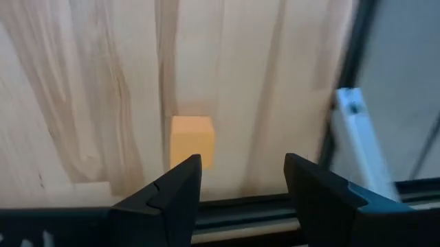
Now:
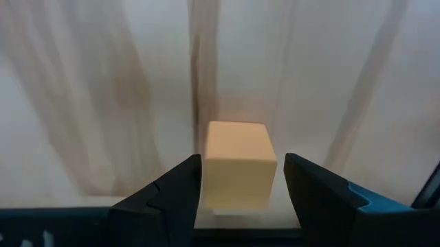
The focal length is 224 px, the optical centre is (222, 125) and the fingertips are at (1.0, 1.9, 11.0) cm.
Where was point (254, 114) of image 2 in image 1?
[202, 111]
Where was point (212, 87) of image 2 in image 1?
[173, 92]
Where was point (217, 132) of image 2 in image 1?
[178, 121]
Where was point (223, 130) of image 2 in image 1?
[182, 122]
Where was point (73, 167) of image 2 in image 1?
[67, 157]
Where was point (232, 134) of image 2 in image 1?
[188, 122]
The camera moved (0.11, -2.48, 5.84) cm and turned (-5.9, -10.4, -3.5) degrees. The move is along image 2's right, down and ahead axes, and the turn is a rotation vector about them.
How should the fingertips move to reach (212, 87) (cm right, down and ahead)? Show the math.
In image 1: (173, 92)
Lens distortion: small
With the camera's turn undone = (173, 92) rotated by (5.9, 10.4, 3.5) degrees = (217, 67)
Parallax in y = 67 - 87 = -20 px
Pixels from centre = 67 - 125 = -58 px
Depth = (focal length · move down - pixels from centre · move ahead) / parallax = (224 · (-2.48) - (-58) · 5.84) / (-20) = (-555.52 - (-338.72)) / (-20) = -216.8 / (-20) = 10.8 cm
Right of the camera = (x - centre x) · depth / focal length = (212 - 222) · 10.8 / 224 = -0.5 cm
Down from the camera = (y - centre y) · depth / focal length = (87 - 125) · 10.8 / 224 = -1.8 cm
Offset = (right, down, depth) - fingertips = (-0.5, -1.8, 10.8) - (1.0, 1.9, 11.0) = (-1.5, -3.7, -0.2) cm
Between the fingers? no
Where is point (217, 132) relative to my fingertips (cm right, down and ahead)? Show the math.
In image 1: (178, 121)
Lens distortion: small
With the camera's turn undone = (178, 121) rotated by (5.9, 10.4, 3.5) degrees = (220, 97)
Parallax in y = 97 - 132 = -35 px
Pixels from centre = 97 - 125 = -28 px
Depth = (focal length · move down - pixels from centre · move ahead) / parallax = (224 · (-2.48) - (-28) · 5.84) / (-35) = (-555.52 - (-163.52)) / (-35) = -392 / (-35) = 11.2 cm
Right of the camera = (x - centre x) · depth / focal length = (217 - 222) · 11.2 / 224 = -0.2 cm
Down from the camera = (y - centre y) · depth / focal length = (132 - 125) · 11.2 / 224 = 0.3 cm
Offset = (right, down, depth) - fingertips = (-0.2, 0.3, 11.2) - (1.0, 1.9, 11.0) = (-1.2, -1.6, 0.2) cm
Between the fingers? maybe
